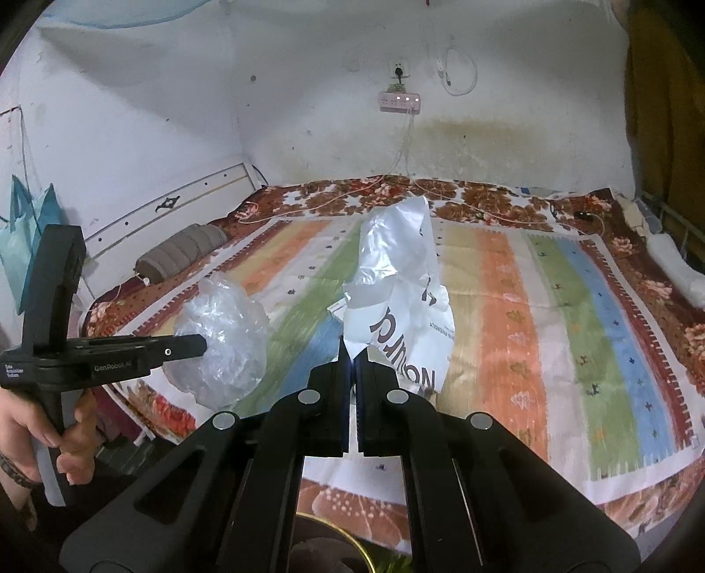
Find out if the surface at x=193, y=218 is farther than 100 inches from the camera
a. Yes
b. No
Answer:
b
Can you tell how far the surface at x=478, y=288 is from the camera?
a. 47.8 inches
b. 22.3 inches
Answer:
b
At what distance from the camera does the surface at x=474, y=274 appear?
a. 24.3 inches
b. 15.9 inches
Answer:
a
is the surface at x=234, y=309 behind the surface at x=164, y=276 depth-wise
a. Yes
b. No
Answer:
b
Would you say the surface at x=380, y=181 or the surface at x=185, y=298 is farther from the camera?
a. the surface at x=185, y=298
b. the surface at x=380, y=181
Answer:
b
